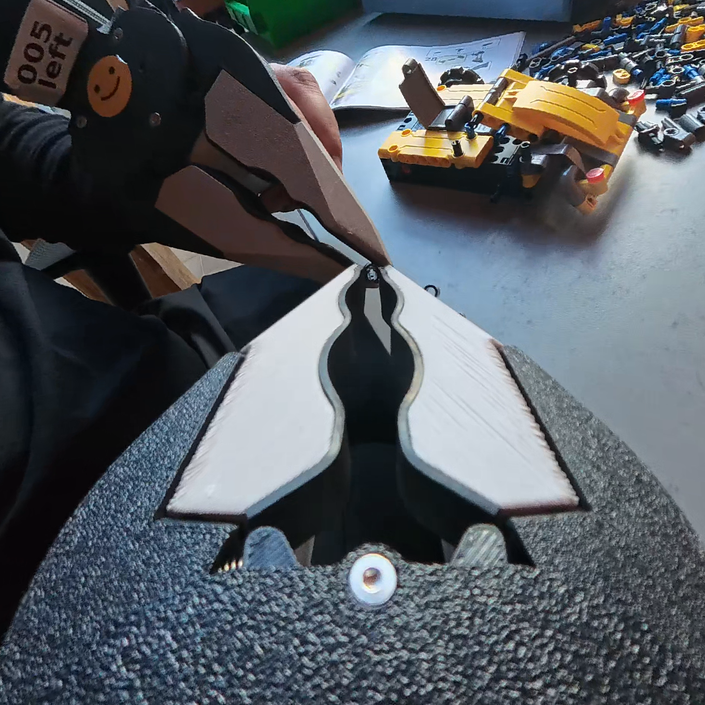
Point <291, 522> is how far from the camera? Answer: Around 2.8 inches.
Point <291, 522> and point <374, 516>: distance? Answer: Around 4.3 inches.
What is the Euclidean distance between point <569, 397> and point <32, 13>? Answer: That's roughly 8.5 inches.
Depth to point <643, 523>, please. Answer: Maybe 2.5 inches.
